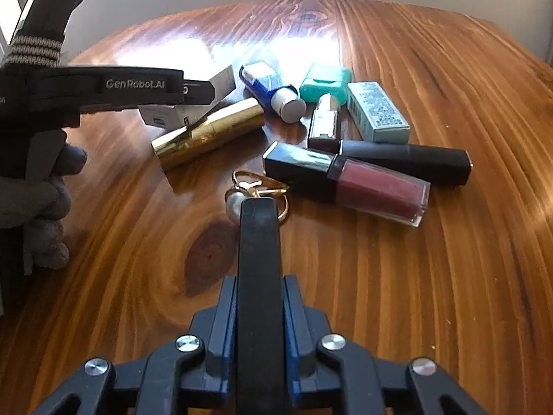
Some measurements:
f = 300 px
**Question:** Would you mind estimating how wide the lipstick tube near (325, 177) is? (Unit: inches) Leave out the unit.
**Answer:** 1.0

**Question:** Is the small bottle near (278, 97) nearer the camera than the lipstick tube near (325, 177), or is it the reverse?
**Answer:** lipstick tube

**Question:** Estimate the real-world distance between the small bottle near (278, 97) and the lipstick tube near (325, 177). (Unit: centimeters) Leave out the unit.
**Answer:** 9.0

